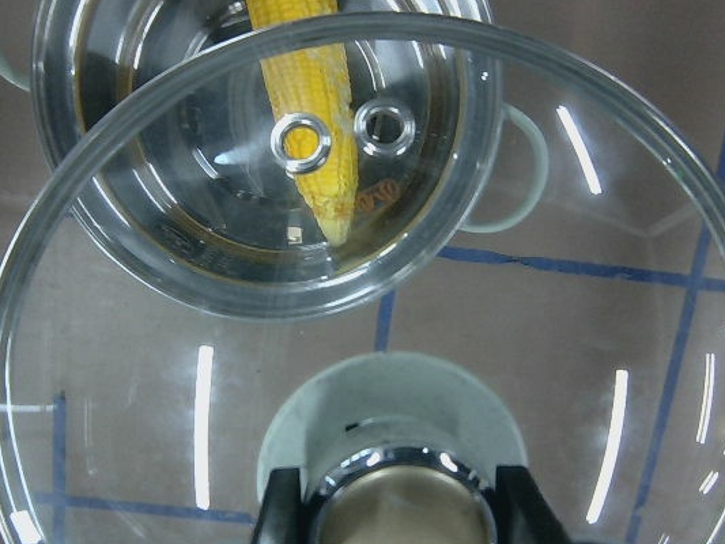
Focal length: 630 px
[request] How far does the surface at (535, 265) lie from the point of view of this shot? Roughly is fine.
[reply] About 0.48 meters.
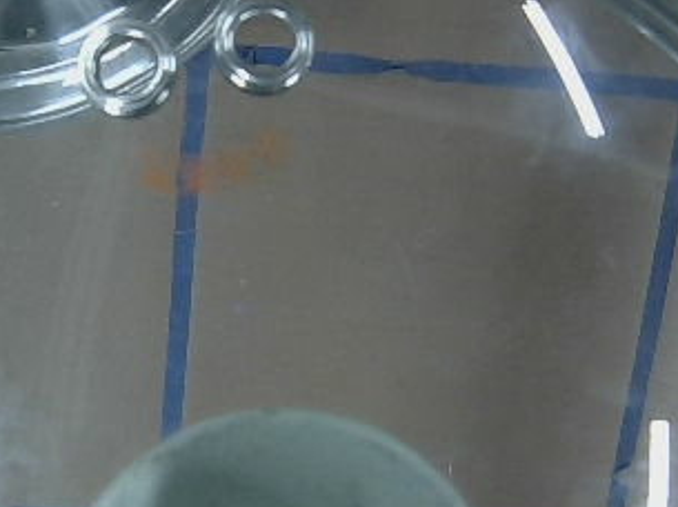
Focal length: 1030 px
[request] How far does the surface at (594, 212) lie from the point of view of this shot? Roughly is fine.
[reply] About 0.52 meters.
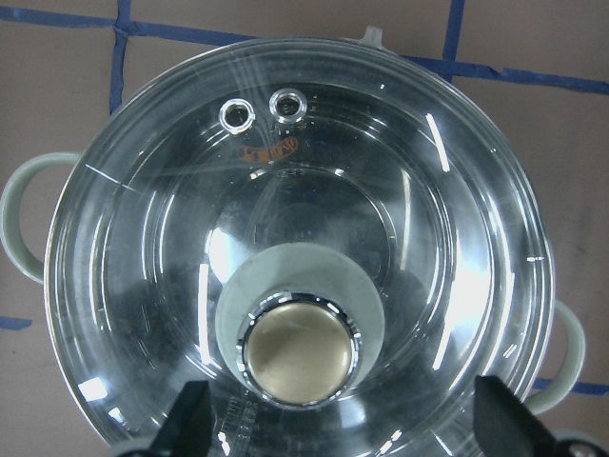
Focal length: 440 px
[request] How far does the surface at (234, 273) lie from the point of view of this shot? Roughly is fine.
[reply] About 0.18 meters.
